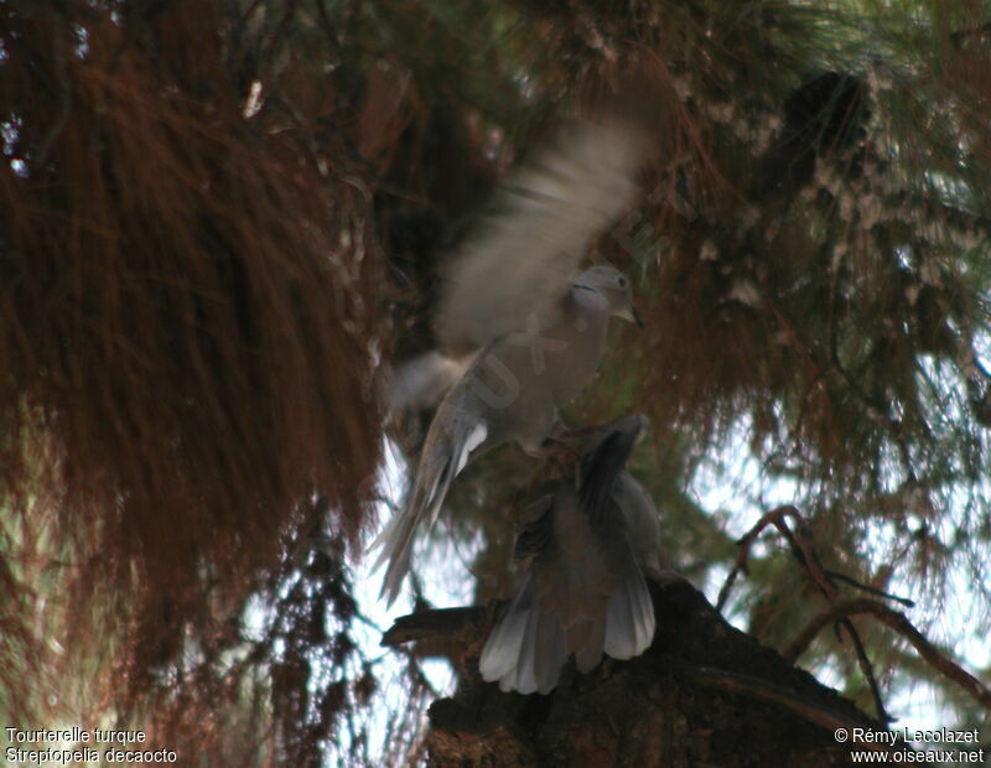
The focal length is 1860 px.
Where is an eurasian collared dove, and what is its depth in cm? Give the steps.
Location: (525, 315)
Opposite edges: (392, 601), (615, 122)
Apparent span = √((615 − 392)² + (601 − 122)²) = 528 px
Physical span ≈ 34.0 cm
Depth = focal length × physical span ÷ apparent span = 1860 × 34.0 ÷ 528 = 119.8 cm
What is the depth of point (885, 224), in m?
1.172
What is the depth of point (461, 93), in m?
1.289
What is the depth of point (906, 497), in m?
1.213
